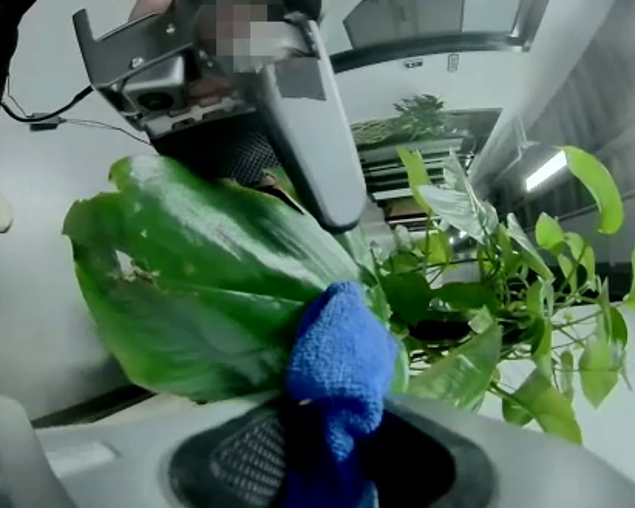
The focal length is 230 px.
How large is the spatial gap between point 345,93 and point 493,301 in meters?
3.102

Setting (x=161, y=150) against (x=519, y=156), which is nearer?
(x=161, y=150)

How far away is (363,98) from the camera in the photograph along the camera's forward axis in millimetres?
2677

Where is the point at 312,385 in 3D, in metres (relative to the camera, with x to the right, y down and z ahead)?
(-0.002, 0.044, 0.071)

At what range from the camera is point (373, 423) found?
0.218 feet

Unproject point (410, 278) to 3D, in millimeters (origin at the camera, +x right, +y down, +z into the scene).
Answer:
(176, 46, 418)

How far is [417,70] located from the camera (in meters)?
2.162

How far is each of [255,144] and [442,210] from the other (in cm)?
19.6

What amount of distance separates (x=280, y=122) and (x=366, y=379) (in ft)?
0.333

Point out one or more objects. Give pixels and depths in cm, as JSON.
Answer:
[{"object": "blue cloth", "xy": [339, 362], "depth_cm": 7.4}]

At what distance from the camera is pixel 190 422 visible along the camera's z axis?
0.198 feet

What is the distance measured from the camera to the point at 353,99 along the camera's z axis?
2714 millimetres

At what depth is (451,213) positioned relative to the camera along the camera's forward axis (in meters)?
0.236

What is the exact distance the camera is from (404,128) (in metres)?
2.596

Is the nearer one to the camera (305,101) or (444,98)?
(305,101)

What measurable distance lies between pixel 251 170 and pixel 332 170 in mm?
84

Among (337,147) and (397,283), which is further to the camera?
(397,283)

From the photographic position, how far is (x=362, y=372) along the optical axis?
0.239 feet
